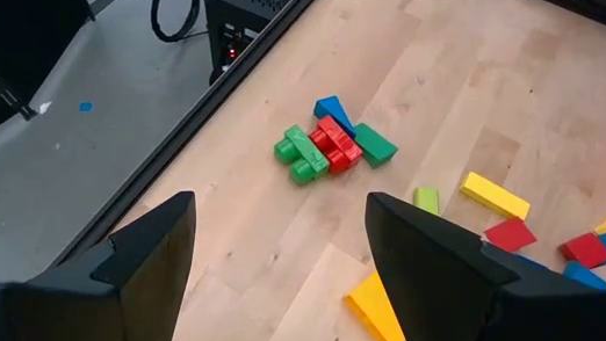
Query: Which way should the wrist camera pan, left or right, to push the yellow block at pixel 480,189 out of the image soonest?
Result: left
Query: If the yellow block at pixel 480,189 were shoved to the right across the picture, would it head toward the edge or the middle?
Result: the edge
